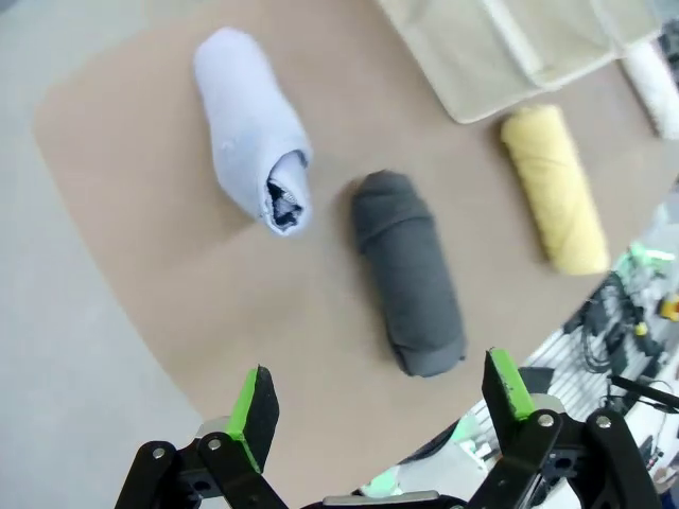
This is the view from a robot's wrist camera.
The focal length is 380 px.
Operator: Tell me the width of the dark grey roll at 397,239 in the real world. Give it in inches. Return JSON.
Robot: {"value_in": 2.8}
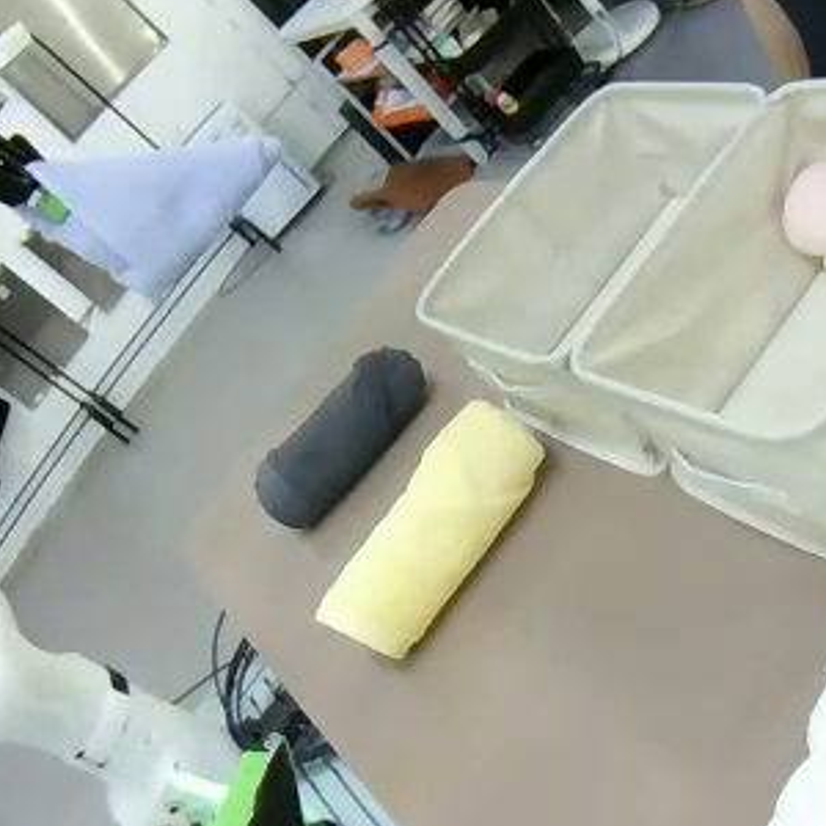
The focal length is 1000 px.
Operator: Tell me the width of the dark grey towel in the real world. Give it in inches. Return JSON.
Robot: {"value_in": 3.0}
